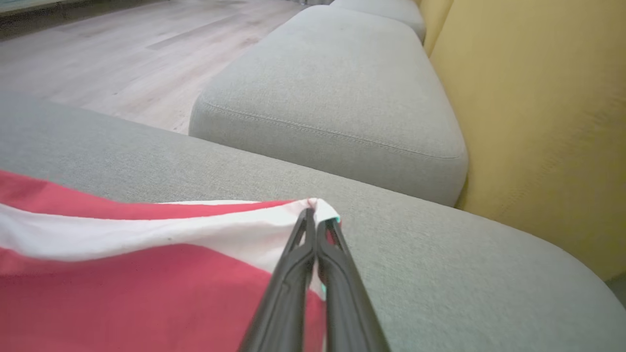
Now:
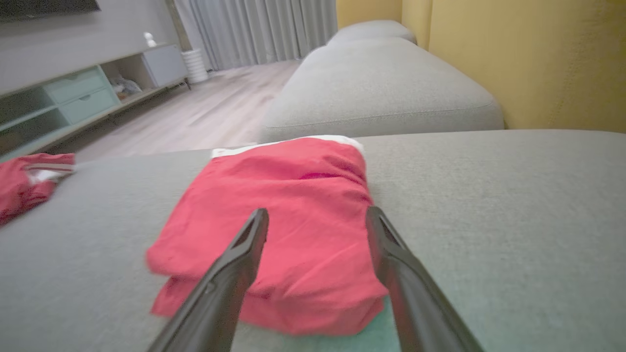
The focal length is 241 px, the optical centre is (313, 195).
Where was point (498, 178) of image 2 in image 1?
[399, 320]
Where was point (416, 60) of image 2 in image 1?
[407, 68]
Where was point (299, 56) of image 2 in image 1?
[305, 2]
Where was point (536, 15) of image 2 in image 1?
[544, 78]
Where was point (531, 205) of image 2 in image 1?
out of view
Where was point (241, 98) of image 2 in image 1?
[222, 30]
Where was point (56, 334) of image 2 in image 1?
out of view
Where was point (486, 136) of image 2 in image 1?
[423, 226]
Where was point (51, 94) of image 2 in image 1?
out of view
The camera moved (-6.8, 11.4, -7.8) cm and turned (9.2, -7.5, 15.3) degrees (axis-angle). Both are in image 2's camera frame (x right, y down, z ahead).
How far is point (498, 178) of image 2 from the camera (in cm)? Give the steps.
Match in image 1: (399, 320)
Lens distortion: small
Corrected for the turn = (399, 320) rotated by (-9.2, 7.5, -15.3) degrees = (489, 347)
Shift in y = 347 - 178 = 169 px
Pixels from centre = 347 - 195 = 152 px
Depth = (focal length × move down - pixels from centre × move ahead) / shift = (241 × 11.4 - 152 × (-7.8)) / 169 = (2747.4 - (-1185.6)) / 169 = 3933 / 169 = 23.3 cm
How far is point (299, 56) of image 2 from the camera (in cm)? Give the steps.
Match in image 1: (305, 2)
Lens distortion: small
Corrected for the turn = (305, 2) rotated by (-9.2, 7.5, -15.3) degrees = (295, 63)
Shift in y = 63 - 56 = 7 px, too small to triangulate
Estimated depth ≈ 338.9 cm
